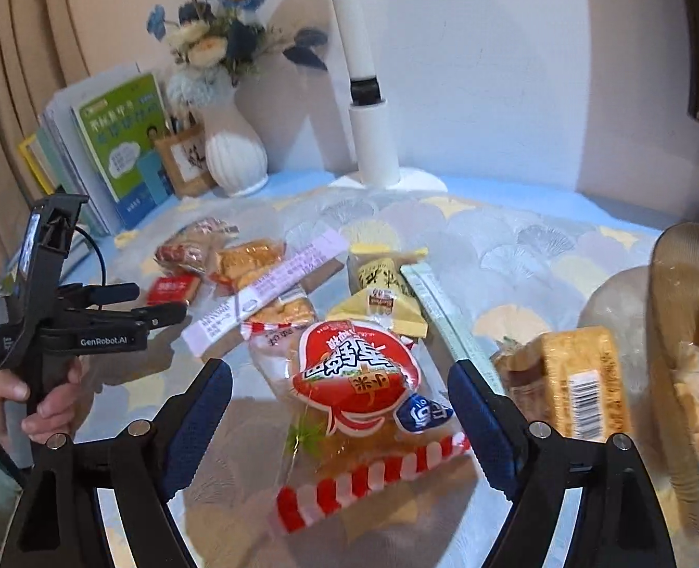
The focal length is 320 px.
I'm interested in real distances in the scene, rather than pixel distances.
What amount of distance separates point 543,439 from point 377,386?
0.07 meters

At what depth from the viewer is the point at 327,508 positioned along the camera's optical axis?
0.09 meters

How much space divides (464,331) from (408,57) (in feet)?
1.04

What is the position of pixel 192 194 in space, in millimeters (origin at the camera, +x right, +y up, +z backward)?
(-274, 156, -495)

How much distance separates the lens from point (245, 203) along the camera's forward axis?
406 millimetres

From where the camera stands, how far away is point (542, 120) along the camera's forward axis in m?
0.29

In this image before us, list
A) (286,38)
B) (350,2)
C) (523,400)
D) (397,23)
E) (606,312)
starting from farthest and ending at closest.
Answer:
(286,38)
(397,23)
(350,2)
(606,312)
(523,400)

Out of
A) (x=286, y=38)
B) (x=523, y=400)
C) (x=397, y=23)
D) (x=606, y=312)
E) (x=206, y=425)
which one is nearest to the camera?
(x=206, y=425)

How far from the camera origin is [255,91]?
403 millimetres

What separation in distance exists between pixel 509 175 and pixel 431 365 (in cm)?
29.2

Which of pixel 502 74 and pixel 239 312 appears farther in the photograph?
pixel 502 74

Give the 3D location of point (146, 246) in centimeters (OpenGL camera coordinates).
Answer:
(-28.4, 5.2, -38.2)

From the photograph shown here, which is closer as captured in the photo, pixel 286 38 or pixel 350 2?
pixel 350 2

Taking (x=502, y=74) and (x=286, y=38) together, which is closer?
(x=502, y=74)

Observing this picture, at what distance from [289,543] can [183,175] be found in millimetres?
535

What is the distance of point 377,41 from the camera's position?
0.981ft

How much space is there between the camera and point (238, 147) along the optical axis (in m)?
0.41

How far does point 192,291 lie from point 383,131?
25.9 cm

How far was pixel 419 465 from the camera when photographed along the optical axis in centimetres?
11.6

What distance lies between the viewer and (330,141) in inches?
16.97

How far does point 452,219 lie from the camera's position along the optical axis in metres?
0.28

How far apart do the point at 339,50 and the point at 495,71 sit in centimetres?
19.3

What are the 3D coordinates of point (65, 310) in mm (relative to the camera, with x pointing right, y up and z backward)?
(-184, -19, -147)
